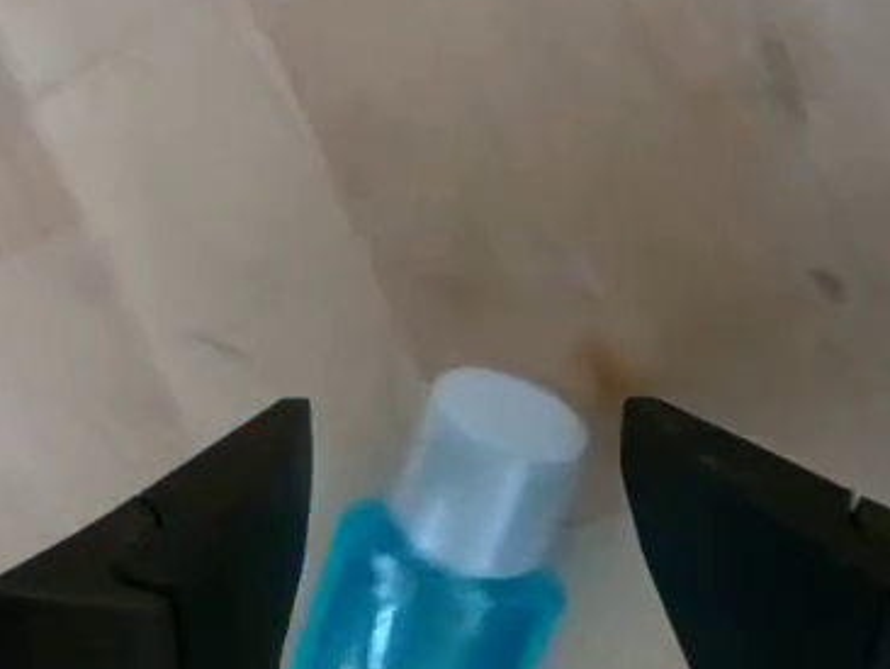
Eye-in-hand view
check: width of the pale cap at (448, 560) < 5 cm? Yep.
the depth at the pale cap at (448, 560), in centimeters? 11.4 cm.
